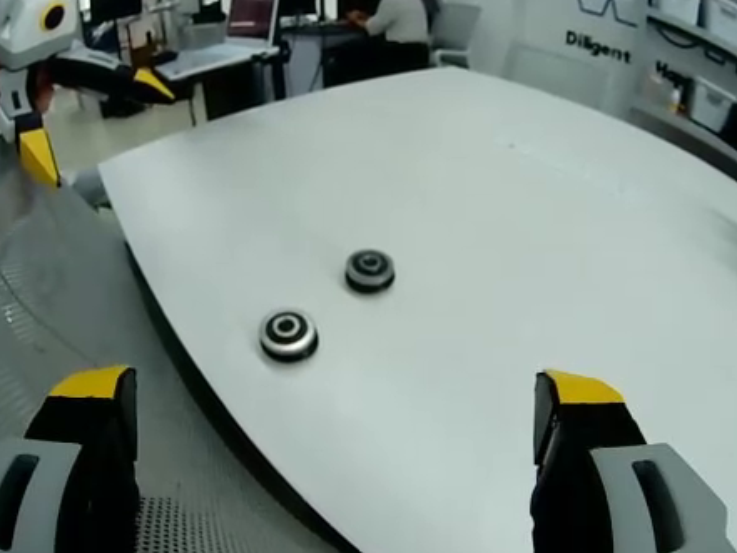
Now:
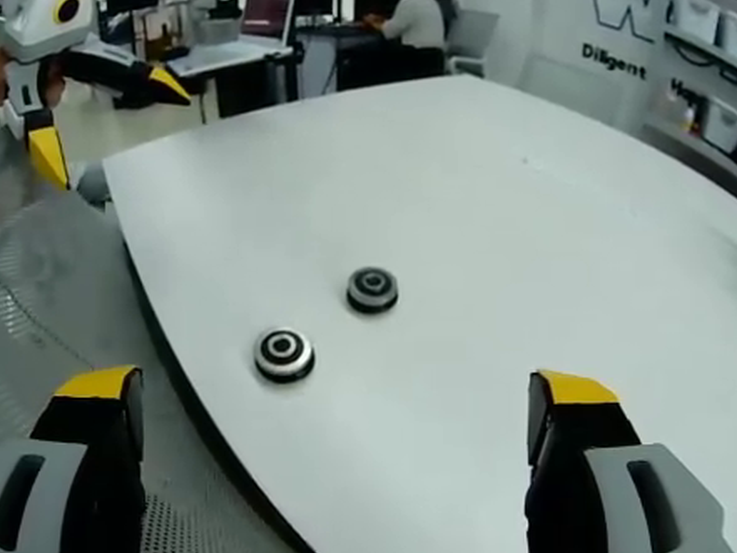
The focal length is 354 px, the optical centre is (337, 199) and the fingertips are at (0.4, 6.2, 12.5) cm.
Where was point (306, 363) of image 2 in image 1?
[310, 343]
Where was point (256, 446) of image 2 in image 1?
[266, 427]
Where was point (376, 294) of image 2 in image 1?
[374, 274]
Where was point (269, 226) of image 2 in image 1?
[265, 217]
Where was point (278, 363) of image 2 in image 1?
[283, 343]
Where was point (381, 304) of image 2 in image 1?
[379, 284]
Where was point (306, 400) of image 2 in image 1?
[311, 380]
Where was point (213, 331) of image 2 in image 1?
[216, 317]
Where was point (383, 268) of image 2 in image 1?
[379, 250]
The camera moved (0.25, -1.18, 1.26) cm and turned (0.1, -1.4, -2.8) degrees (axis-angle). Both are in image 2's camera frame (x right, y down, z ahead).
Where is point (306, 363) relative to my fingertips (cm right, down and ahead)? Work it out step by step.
Match in image 1: (310, 343)
Lens distortion: too large to triangulate
Depth by eye ≈ 22.6 cm
Right of the camera ≈ -2.1 cm
Down from the camera ≈ 11.4 cm
From the fingertips = (right, down, depth) - fingertips = (-2.1, 11.4, 22.6) - (0.4, 6.2, 12.5) = (-2.5, 5.2, 10.1) cm
Is that point where the fingertips would close? no
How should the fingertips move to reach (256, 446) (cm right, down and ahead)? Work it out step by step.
Match in image 1: (266, 427)
Lens distortion: too large to triangulate
Depth by eye ≈ 18.2 cm
Right of the camera ≈ -5.2 cm
Down from the camera ≈ 15.9 cm
From the fingertips = (right, down, depth) - fingertips = (-5.2, 15.9, 18.2) - (0.4, 6.2, 12.5) = (-5.6, 9.7, 5.7) cm
Is that point where the fingertips would close? no
